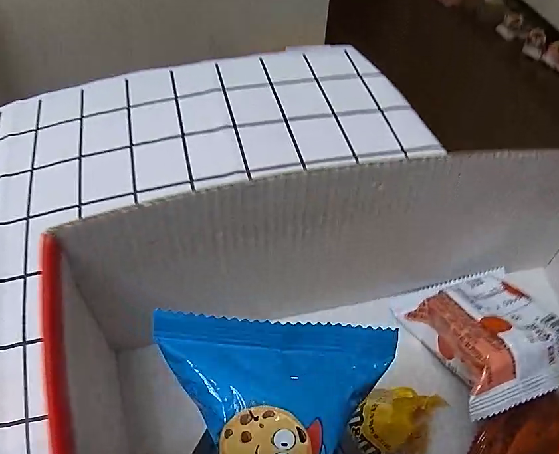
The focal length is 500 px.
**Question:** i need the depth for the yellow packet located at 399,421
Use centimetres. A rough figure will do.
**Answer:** 20 cm

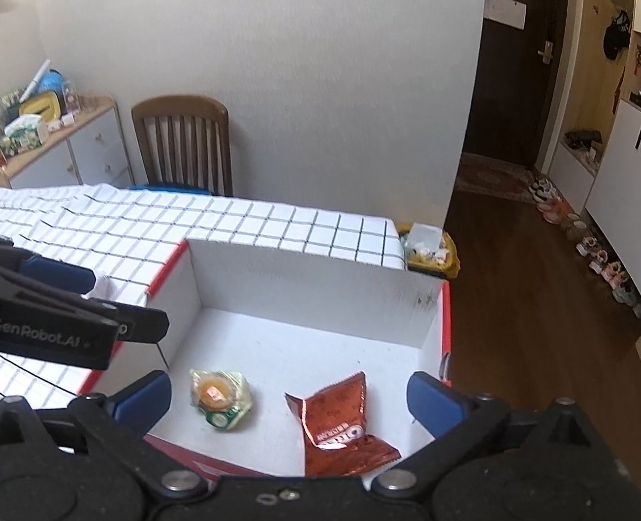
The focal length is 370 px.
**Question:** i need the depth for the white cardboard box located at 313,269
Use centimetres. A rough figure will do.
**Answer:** 38 cm

